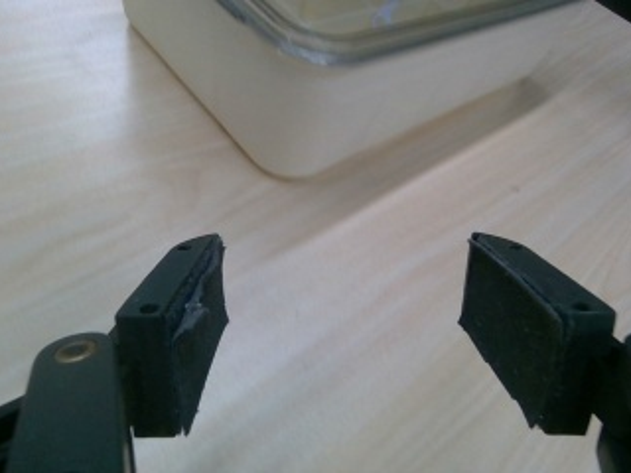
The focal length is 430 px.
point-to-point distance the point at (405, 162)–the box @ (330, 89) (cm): 10
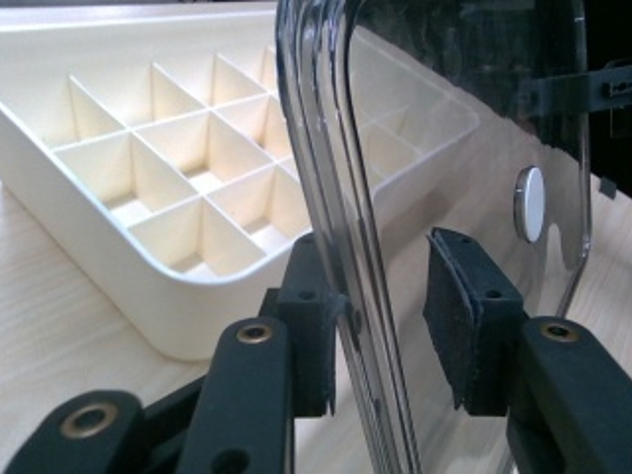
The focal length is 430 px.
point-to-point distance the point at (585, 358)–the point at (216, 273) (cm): 22
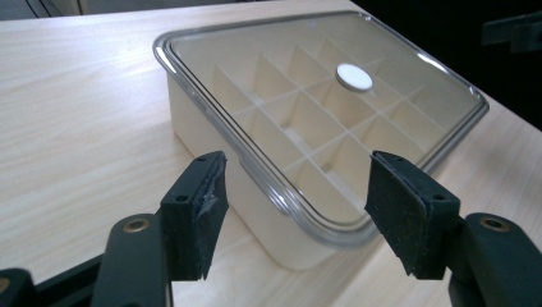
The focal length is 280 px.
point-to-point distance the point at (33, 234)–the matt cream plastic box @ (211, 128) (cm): 13
